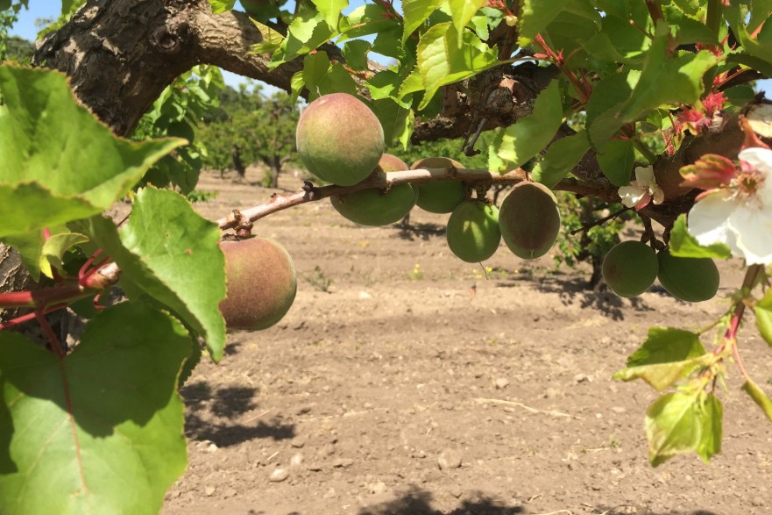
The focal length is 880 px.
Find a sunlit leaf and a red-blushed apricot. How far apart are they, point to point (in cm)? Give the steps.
Sunlit leaf: pixel (169, 260), depth ≈ 32.7 cm
Red-blushed apricot: pixel (257, 283), depth ≈ 39.6 cm
Difference in the image plane ≈ 2.4 cm
Depth difference = 39.6 − 32.7 = 6.9 cm
Distance = √(difference in the image plane² + depth difference²) = √(2.4² + 6.9²) = 7.3 cm
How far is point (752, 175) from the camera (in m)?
0.324
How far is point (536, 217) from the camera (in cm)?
45.0
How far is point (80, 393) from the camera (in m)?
0.337
